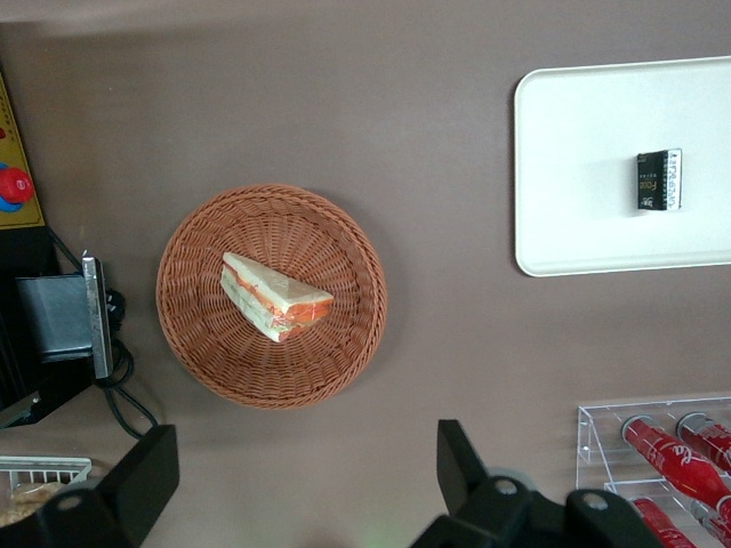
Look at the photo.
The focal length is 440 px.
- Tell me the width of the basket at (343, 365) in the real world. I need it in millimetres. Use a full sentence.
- The physical width of the basket at (343, 365) comes out to 293 mm.
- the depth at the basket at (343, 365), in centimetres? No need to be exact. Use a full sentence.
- In this image, the depth of the basket at (343, 365) is roughly 60 cm.
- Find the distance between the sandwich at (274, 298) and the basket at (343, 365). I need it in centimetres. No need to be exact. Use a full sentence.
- As the crow flies, the sandwich at (274, 298) to the basket at (343, 365) is 15 cm.
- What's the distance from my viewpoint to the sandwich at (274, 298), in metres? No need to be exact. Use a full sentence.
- Looking through the camera, the sandwich at (274, 298) is about 0.50 m away.
